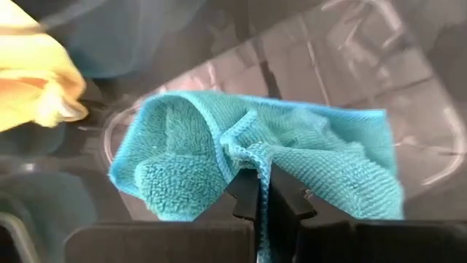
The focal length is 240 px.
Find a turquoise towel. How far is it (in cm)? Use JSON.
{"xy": [205, 134], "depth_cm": 12.2}
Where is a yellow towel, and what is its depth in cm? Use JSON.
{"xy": [41, 79], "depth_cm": 13.6}
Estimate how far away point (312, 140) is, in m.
0.127
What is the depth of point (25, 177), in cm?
16.6
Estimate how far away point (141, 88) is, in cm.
16.8
